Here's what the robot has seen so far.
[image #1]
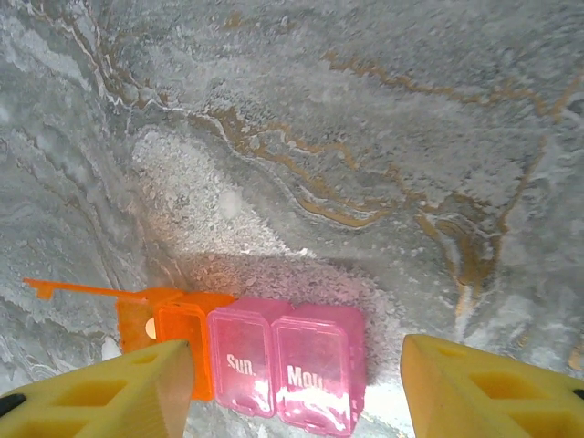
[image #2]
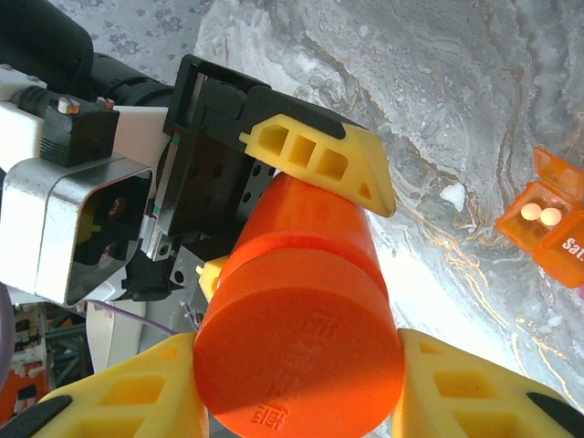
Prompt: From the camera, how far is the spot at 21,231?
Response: approximately 3.9 inches

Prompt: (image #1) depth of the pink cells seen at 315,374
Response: approximately 4.6 inches

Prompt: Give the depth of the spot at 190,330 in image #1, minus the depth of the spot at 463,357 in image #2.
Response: 2.7 inches

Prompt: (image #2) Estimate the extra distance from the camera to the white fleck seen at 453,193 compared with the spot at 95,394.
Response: approximately 8.0 inches

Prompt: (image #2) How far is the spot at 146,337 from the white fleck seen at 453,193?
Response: approximately 26.3 inches

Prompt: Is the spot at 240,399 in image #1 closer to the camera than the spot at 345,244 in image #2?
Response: no

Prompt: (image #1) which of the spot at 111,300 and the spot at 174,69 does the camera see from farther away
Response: the spot at 111,300

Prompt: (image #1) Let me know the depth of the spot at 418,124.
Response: approximately 4.5 inches

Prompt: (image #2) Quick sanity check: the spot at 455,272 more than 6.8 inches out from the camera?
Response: yes

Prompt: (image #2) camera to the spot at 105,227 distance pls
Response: approximately 4.5 inches

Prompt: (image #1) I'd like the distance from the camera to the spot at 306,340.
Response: approximately 4.6 inches

